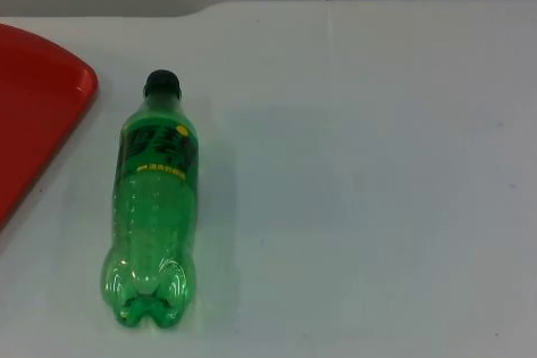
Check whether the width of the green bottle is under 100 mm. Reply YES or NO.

YES.

